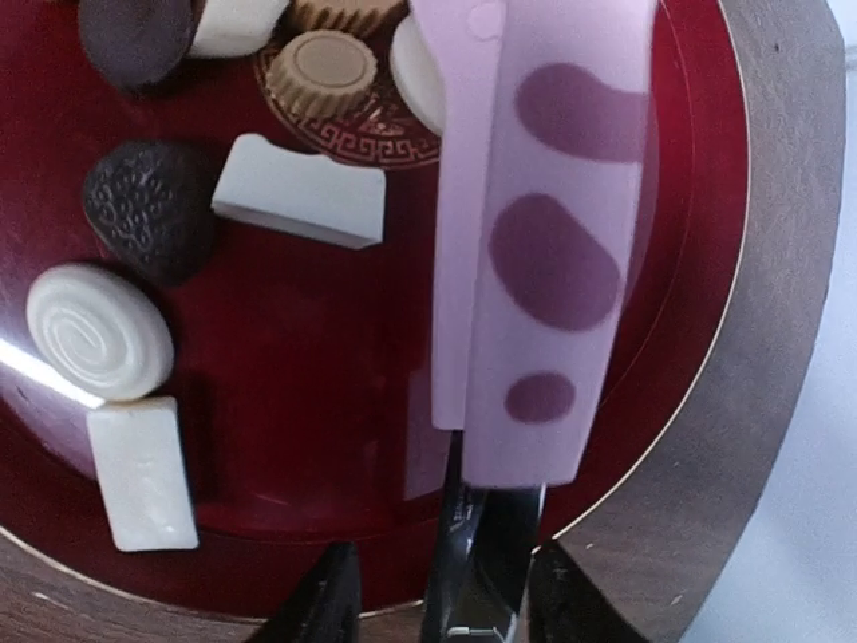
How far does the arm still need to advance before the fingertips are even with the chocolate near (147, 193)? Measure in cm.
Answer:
1.7 cm.
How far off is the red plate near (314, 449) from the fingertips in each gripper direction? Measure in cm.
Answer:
Left: 3.5 cm, up: 0.7 cm and forward: 3.1 cm.
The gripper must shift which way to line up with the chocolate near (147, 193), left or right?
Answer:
Left.
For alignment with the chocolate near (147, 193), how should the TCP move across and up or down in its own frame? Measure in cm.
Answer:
Left: 5.9 cm and up: 7.9 cm.
